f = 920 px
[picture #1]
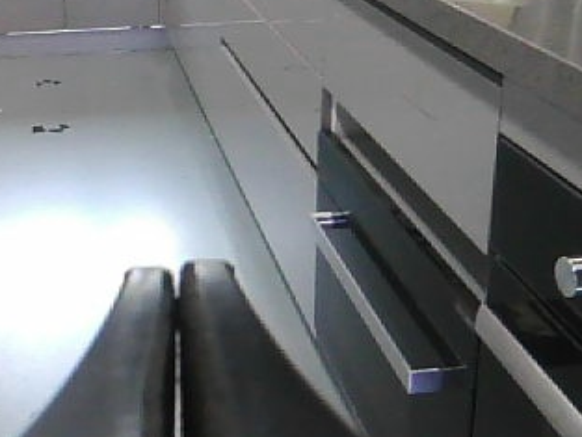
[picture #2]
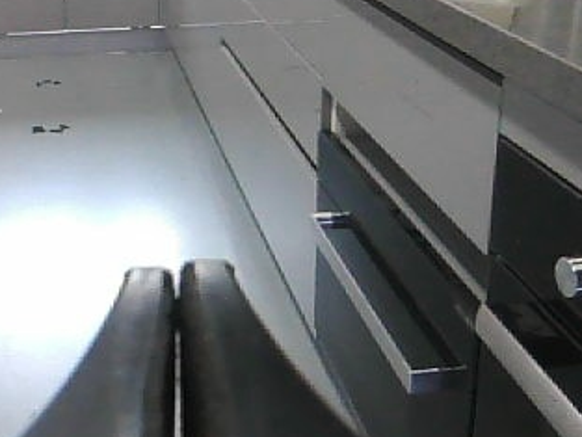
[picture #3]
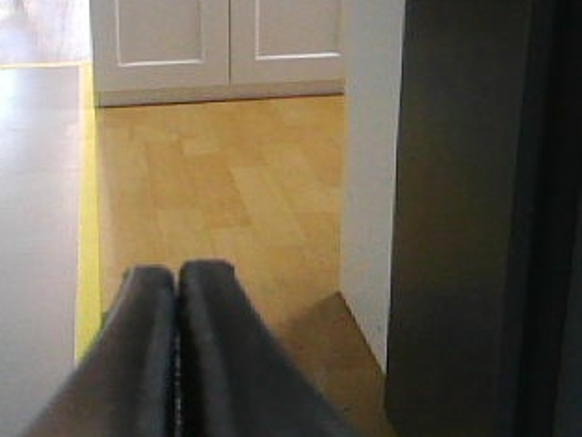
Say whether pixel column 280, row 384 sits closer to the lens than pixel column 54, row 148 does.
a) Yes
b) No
a)
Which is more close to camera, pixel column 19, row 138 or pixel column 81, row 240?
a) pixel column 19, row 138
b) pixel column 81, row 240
b)
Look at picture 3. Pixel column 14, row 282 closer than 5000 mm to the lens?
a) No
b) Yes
b)
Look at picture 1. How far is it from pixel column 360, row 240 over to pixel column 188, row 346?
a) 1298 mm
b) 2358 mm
a)
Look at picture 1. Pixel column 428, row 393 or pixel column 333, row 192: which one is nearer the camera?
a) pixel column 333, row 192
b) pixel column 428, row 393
b)
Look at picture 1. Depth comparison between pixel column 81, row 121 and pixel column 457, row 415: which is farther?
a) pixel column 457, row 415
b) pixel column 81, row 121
b)
